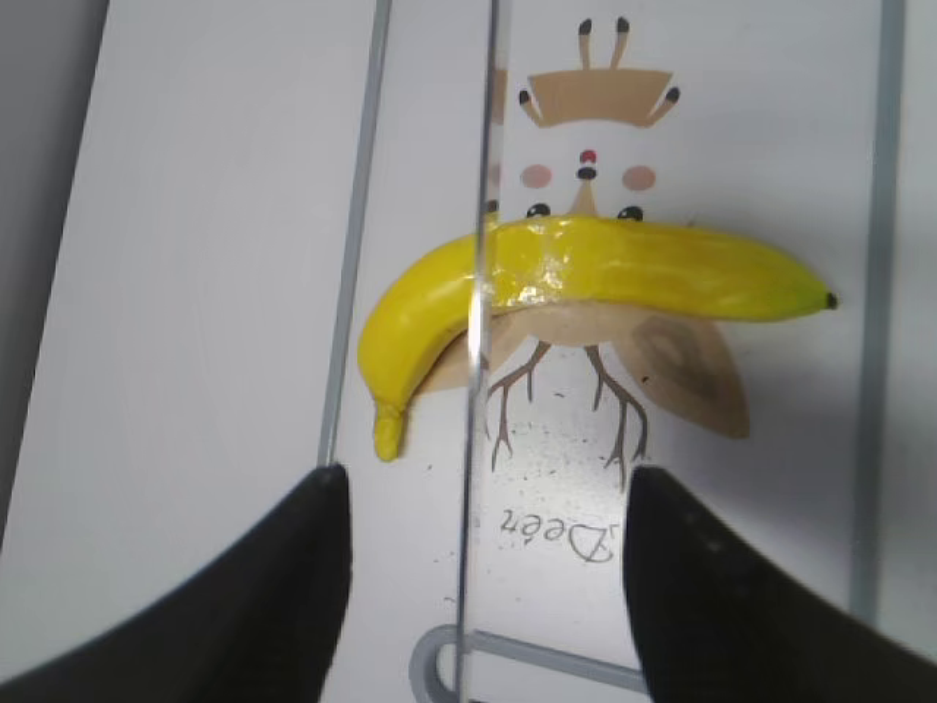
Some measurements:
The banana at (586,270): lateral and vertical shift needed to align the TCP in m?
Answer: Right 0.039 m, up 0.001 m.
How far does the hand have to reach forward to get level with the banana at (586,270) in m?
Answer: Approximately 0.154 m.
